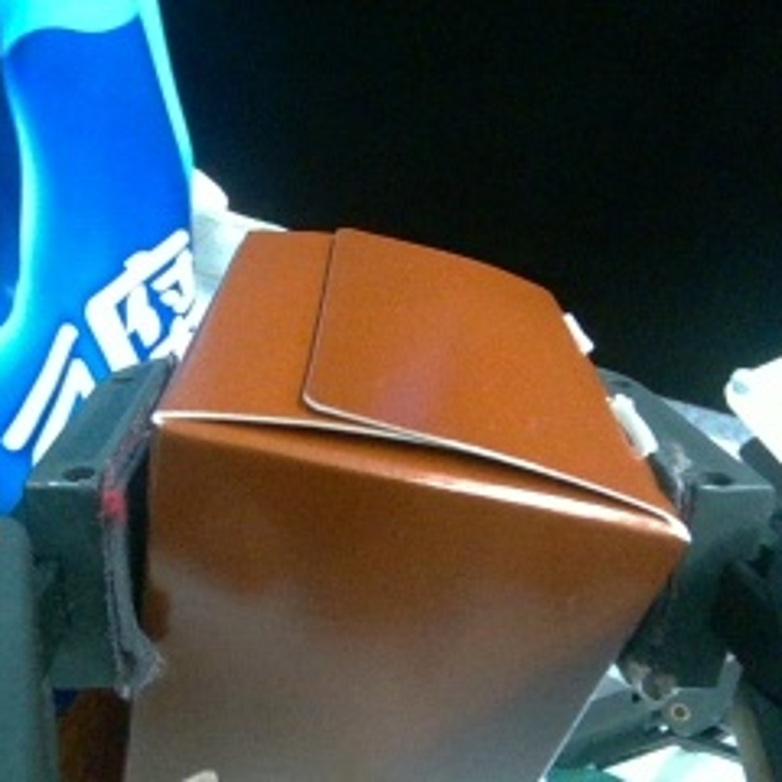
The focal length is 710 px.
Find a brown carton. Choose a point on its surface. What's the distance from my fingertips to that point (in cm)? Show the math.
Where the fingertips would meet: at (357, 438), depth ≈ 11.4 cm
Brown carton: at (418, 535), depth ≈ 7.4 cm
Forward = object depth - fingertip depth = 7.4 - 11.4 = -4.0 cm
Right of the fingertips ≈ 0.3 cm
Down from the fingertips ≈ 0.8 cm
Total distance = √(forward² + right² + down²) = √((-4.0)² + 0.3² + 0.8²) = 4.1 cm
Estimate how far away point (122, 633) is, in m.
0.080
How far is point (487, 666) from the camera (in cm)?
8.2
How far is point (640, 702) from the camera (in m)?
0.202
